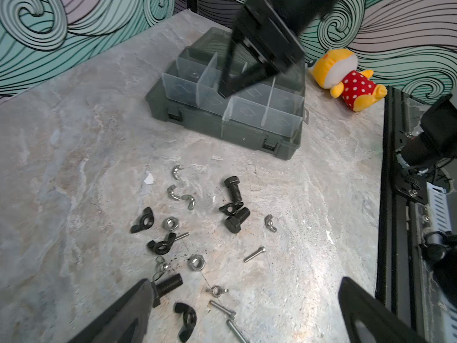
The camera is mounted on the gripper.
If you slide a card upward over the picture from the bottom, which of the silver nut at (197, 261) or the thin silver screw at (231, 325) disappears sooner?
the thin silver screw
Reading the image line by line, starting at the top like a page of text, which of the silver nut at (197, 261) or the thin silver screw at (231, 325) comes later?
the thin silver screw
